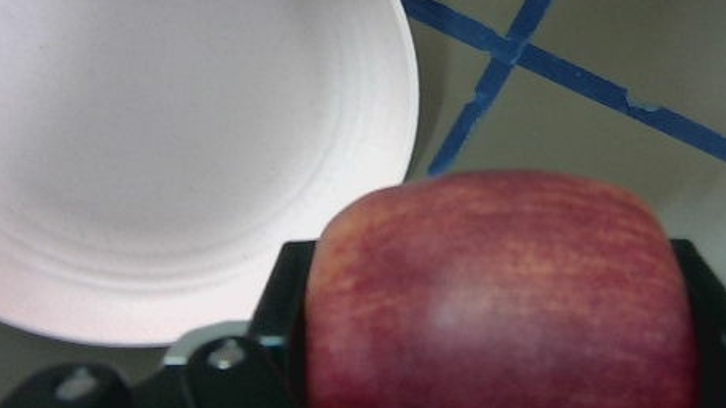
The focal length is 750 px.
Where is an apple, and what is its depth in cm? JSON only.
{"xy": [499, 316], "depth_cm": 12.0}
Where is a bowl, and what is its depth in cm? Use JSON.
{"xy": [161, 53], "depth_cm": 27.0}
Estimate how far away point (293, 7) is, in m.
0.268
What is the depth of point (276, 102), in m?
0.283
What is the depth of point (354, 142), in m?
0.285
